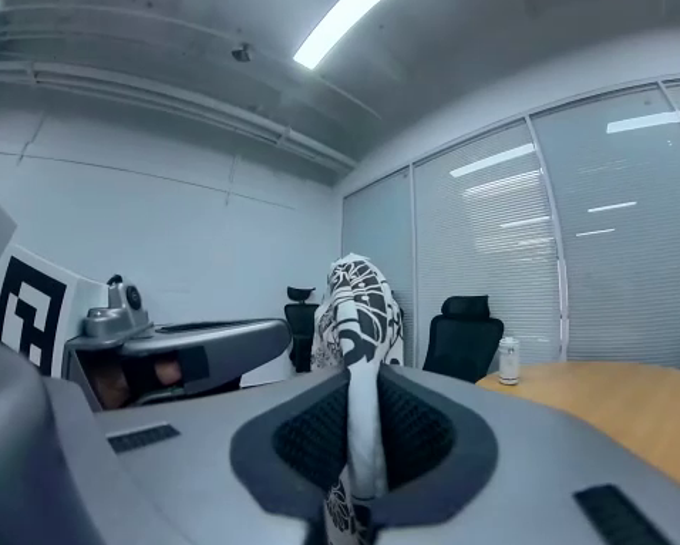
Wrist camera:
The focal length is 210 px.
Which sits in front relative to the camera, the surface at column 552, row 397 or the surface at column 197, row 128?
Answer: the surface at column 552, row 397
How far does the camera sit from the surface at column 303, row 281?
Answer: 8.5 feet
Which one is deeper in the image, the surface at column 187, row 201 or the surface at column 319, row 211?
Answer: the surface at column 319, row 211
Answer this for the image: the surface at column 468, row 374 closer to the camera than the surface at column 253, row 83?
Answer: yep
In the actual world, the surface at column 187, row 201 is how far from the surface at column 319, row 211?
Answer: 5.1 feet
